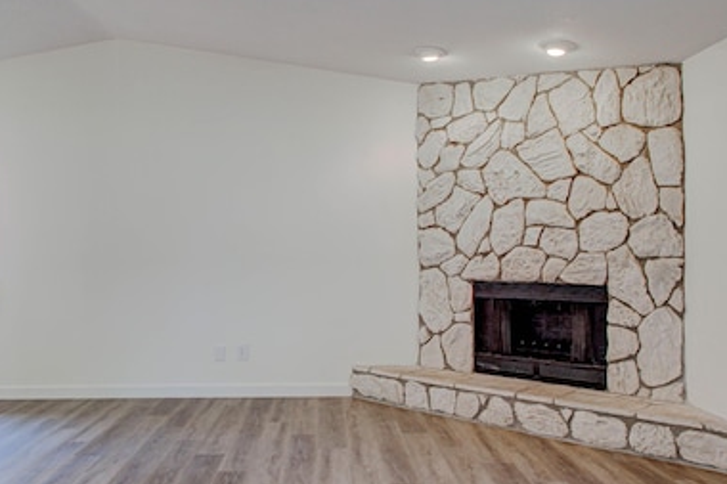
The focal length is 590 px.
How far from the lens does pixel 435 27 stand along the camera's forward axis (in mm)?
3724

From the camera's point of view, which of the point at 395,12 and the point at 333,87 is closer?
the point at 395,12

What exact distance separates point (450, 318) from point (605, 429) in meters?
1.42

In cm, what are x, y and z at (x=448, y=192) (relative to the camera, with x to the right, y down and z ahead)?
(67, -40, 484)

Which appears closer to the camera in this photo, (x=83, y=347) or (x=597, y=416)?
(x=597, y=416)

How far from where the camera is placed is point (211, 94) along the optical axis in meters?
4.91

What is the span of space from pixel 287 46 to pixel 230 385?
9.06ft

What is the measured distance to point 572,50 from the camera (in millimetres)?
3994

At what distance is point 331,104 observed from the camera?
4.96 meters

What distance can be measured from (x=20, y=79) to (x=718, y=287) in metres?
5.39

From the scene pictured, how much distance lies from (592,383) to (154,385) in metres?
3.43

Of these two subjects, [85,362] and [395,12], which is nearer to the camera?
[395,12]

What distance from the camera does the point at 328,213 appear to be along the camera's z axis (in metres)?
4.93

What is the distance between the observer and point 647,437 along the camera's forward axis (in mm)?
3646

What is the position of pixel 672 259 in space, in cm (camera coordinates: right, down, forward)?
(207, 12, 414)

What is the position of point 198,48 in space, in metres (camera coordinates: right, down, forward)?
(-1.38, -1.59, 4.83)

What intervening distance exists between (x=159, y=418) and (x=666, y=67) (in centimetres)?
433

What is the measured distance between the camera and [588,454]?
12.1 ft

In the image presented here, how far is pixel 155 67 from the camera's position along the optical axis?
4.88 meters

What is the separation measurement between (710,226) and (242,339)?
3.46m

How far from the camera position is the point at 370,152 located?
16.3ft
